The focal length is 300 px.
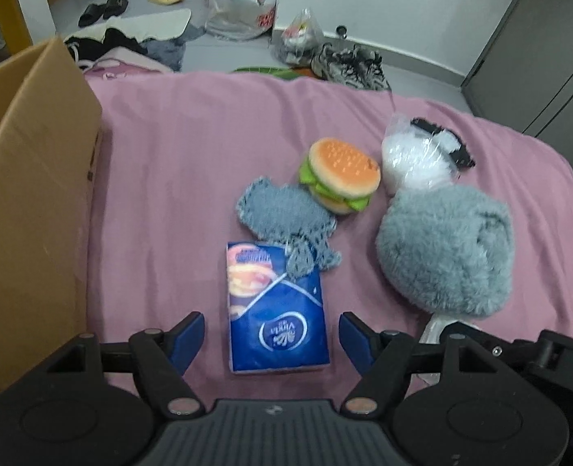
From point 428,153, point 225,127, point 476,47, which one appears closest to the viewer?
point 428,153

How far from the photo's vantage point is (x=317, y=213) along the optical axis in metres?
0.181

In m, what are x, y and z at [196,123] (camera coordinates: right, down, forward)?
(-0.068, -0.085, 0.216)

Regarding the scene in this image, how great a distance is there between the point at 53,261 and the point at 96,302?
0.166ft

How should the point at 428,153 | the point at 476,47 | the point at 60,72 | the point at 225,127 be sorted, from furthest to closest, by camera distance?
the point at 476,47 → the point at 225,127 → the point at 428,153 → the point at 60,72

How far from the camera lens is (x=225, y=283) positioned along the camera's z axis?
0.171 m

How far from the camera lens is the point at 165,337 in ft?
0.329

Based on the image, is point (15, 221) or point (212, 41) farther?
point (212, 41)

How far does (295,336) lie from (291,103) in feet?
0.601

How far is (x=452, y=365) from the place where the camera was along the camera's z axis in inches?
2.78

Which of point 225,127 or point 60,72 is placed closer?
point 60,72

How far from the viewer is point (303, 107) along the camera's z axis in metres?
0.235

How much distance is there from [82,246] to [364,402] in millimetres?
154

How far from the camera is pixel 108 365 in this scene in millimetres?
80

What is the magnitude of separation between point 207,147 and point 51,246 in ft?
0.430

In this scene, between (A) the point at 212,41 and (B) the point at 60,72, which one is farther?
(A) the point at 212,41

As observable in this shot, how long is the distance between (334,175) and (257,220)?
54 millimetres

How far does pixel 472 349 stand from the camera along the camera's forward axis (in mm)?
78

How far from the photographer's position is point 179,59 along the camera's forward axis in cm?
90.1

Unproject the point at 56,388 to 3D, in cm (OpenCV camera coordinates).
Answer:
(-5.7, 3.8, 5.1)

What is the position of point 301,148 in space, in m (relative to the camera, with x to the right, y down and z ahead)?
(0.012, -0.062, 0.218)

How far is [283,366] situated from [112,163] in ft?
0.588

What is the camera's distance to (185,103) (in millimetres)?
222
